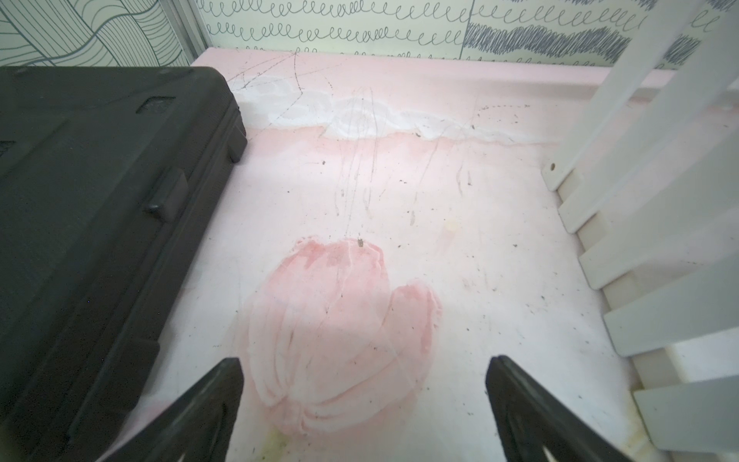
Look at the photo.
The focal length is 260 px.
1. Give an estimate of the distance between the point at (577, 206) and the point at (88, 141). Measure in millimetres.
309 millimetres
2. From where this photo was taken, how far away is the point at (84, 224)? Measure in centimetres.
11.5 centimetres
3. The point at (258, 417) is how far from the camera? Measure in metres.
0.128 metres
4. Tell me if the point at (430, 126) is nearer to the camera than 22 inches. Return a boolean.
true
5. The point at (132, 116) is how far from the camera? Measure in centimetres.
16.2 centimetres
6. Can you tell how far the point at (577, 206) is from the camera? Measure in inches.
7.1 inches
